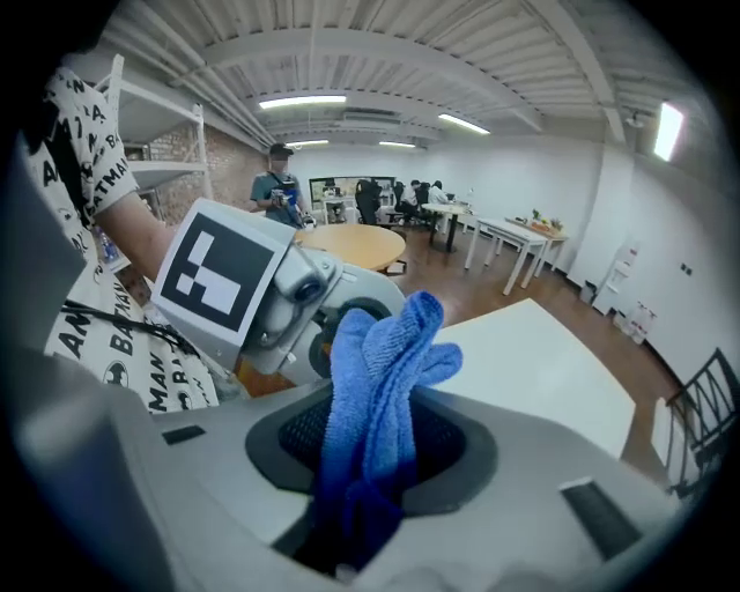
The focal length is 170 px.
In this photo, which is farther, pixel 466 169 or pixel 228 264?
pixel 466 169

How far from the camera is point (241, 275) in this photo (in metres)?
0.080

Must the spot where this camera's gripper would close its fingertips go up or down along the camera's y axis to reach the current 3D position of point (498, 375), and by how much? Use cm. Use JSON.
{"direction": "down", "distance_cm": 14.3}

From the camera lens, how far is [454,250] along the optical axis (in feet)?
10.224

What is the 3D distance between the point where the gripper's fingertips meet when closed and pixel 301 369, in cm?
4.7

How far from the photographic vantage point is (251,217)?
0.274ft

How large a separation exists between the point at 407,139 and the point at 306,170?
3.588 meters

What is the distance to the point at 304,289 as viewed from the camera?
98 mm

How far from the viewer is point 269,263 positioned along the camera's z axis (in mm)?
87

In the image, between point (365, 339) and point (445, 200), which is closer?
point (365, 339)

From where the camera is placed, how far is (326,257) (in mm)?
123

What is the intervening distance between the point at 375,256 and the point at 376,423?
90.8 centimetres

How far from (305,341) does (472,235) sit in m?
4.892

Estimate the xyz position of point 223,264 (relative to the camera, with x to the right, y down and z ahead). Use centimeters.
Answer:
(-7.9, -1.5, 7.6)

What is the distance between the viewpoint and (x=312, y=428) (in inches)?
2.84

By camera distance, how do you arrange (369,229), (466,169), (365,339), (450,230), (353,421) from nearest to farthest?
(353,421), (365,339), (369,229), (450,230), (466,169)

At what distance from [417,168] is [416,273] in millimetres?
5077

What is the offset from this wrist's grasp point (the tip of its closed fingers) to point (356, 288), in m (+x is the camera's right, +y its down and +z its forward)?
(-0.004, -0.056, 0.024)

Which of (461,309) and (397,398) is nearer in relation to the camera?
(397,398)

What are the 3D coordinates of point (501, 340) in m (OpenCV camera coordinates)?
(0.373, 0.137, 0.426)

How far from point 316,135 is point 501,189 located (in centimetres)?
568.5

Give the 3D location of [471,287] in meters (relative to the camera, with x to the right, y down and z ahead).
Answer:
(1.309, -0.073, 2.112)

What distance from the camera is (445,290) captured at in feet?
6.754

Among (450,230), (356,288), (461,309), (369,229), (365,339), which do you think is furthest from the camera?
(450,230)

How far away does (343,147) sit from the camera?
4787mm

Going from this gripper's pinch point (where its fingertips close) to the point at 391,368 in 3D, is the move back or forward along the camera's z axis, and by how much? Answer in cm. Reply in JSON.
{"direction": "back", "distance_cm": 2.0}

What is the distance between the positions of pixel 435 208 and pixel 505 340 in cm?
285.5
